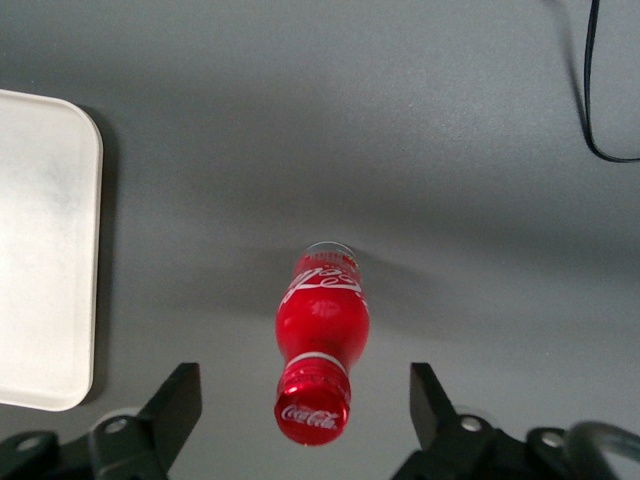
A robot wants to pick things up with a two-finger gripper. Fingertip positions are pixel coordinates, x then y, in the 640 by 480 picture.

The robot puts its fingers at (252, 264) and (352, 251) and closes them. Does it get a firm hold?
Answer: No

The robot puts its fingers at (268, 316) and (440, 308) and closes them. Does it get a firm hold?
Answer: No

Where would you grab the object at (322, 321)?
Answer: [[259, 348], [375, 361]]

